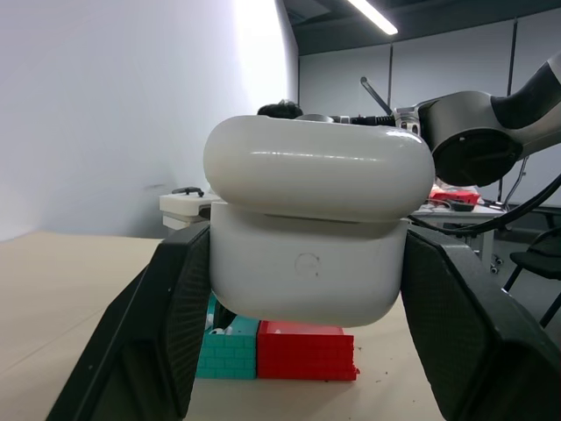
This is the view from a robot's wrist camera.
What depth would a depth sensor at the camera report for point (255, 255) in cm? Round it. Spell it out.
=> eight centimetres
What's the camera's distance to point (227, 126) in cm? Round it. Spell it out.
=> eight centimetres
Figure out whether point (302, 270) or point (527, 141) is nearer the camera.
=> point (302, 270)
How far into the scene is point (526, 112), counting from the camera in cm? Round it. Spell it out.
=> twenty-six centimetres
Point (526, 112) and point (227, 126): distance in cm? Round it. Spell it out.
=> twenty-eight centimetres
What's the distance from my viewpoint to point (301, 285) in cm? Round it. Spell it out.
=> nine centimetres
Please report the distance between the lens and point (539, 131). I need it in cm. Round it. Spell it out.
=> twenty-six centimetres
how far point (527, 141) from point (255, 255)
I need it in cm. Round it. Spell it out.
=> twenty-eight centimetres
